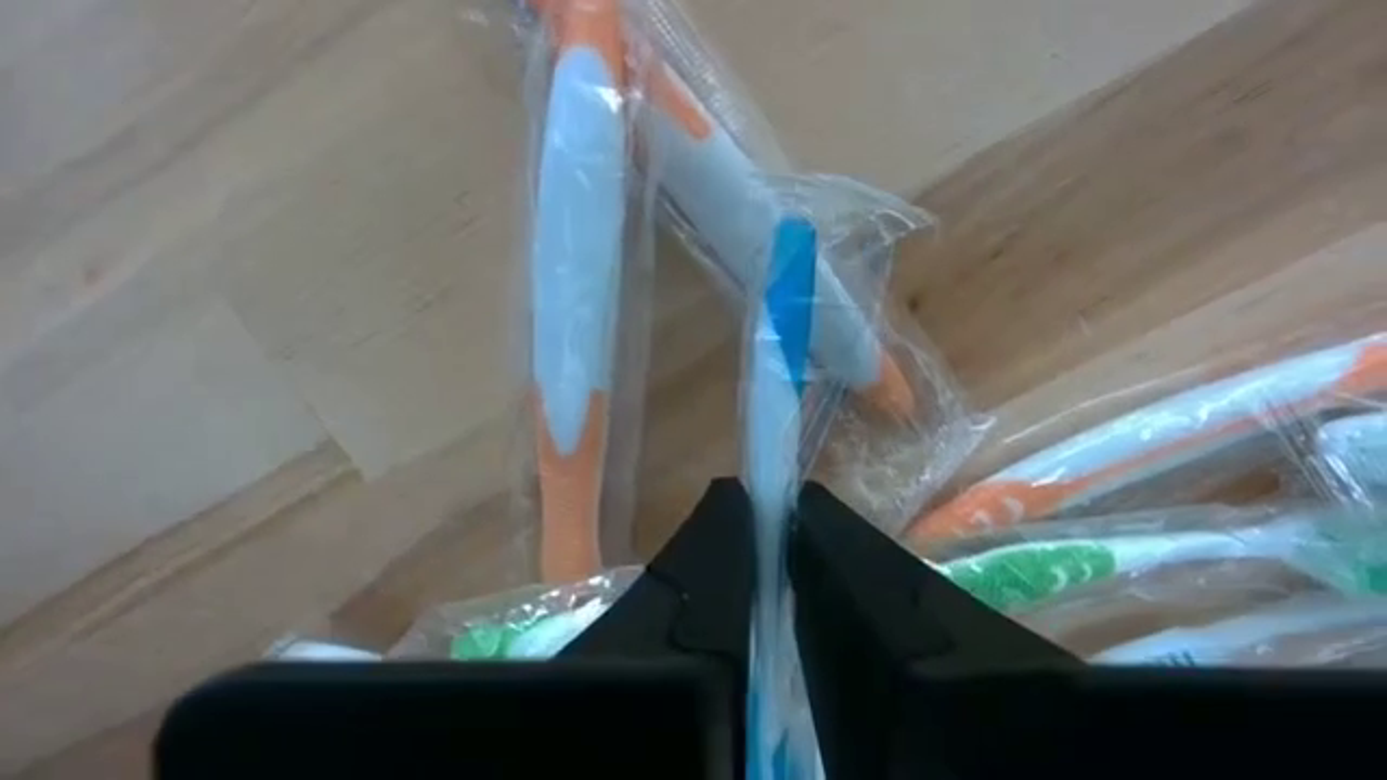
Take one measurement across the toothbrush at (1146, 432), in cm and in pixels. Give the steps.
Actual size: about 1.3 cm
Edge pixels: (1137, 409), (1161, 472)
Apparent size = sqrt((1161 - 1137)^2 + (472 - 409)^2) = 67 px
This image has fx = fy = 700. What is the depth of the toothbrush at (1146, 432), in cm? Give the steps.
Depth = focal length * actual size / apparent size = 700 * 1.3 / 67 = 13.6 cm
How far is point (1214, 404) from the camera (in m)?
0.125
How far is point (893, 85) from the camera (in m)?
0.112
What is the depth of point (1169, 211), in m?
0.118
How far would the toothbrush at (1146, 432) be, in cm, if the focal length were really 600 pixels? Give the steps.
Depth = focal length * actual size / apparent size = 600 * 1.3 / 67 = 11.6 cm
